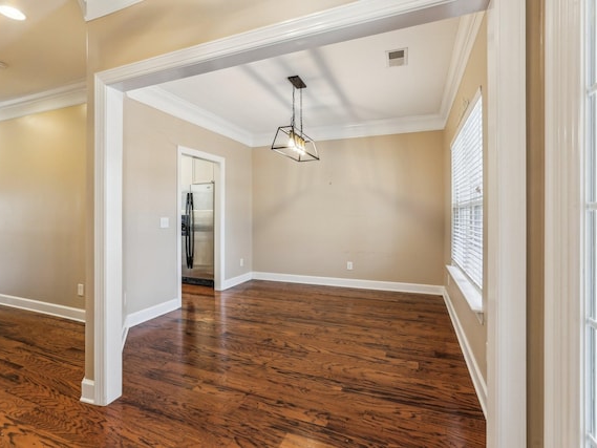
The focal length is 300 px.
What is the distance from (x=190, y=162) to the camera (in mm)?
5359

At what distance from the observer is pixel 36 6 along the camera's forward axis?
200 cm

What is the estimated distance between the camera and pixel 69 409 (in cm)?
185

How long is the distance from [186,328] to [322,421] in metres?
1.95

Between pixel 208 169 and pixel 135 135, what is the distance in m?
1.91

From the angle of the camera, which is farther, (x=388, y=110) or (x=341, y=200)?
(x=341, y=200)

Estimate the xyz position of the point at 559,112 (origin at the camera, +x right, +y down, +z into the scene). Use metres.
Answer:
(0.80, -0.34, 0.95)

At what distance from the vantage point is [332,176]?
5107 mm

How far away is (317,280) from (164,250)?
103 inches

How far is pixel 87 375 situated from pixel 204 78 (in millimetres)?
2812

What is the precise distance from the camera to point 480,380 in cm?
204

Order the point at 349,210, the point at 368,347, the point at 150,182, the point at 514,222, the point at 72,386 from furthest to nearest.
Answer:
the point at 349,210
the point at 150,182
the point at 368,347
the point at 72,386
the point at 514,222

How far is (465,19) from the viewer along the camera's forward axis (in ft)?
7.21

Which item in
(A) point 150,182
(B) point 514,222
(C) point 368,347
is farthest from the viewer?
(A) point 150,182

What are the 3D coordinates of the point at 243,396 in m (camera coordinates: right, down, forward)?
(-0.37, 1.15, 2.01)

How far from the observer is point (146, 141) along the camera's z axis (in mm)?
3428

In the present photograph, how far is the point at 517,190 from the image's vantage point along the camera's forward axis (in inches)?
42.5

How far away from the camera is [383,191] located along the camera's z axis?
15.8ft

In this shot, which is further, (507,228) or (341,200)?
(341,200)

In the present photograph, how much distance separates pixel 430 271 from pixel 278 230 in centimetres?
258

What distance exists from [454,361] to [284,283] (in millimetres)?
3193

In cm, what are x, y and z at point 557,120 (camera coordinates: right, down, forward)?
(80, -32, 96)

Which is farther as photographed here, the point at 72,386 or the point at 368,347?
the point at 368,347
